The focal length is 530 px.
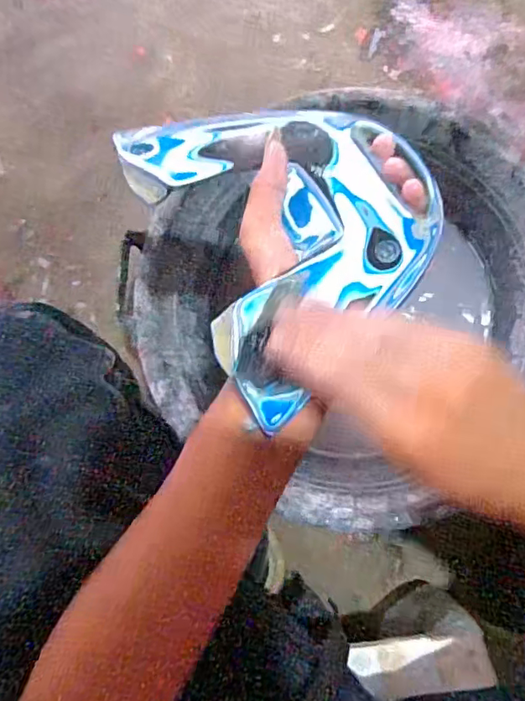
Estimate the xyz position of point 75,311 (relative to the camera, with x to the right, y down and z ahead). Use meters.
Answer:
(-0.258, -0.058, 0.768)

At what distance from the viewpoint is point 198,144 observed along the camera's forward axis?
1.096 feet

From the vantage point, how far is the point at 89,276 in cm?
79.0

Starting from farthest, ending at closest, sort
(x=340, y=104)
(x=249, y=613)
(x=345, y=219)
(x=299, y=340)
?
(x=340, y=104) > (x=249, y=613) > (x=345, y=219) > (x=299, y=340)

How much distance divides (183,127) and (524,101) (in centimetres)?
65.3

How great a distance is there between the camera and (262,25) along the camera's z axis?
0.819m

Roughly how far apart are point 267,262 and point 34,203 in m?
0.622

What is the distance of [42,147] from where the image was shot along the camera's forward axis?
0.820 m

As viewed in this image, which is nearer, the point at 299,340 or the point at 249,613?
the point at 299,340

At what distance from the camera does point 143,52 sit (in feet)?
2.659

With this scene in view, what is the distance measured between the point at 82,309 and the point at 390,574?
0.536 m

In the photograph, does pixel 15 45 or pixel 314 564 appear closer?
pixel 314 564

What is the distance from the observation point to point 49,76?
0.814 m

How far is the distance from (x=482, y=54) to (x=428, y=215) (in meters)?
0.649

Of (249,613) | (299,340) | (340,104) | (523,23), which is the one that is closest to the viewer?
(299,340)

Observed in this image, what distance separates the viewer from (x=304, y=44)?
0.804m

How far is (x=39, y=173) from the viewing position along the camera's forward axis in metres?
0.814

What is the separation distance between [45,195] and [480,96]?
68.8 centimetres

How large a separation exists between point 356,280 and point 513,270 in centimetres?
38.4

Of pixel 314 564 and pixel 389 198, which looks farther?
pixel 314 564

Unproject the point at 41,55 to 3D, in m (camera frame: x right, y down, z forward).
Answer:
(-0.332, -0.448, 0.807)

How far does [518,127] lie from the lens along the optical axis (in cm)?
75.1

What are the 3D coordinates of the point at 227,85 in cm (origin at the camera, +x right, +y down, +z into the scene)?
(-5.2, -40.7, 79.2)
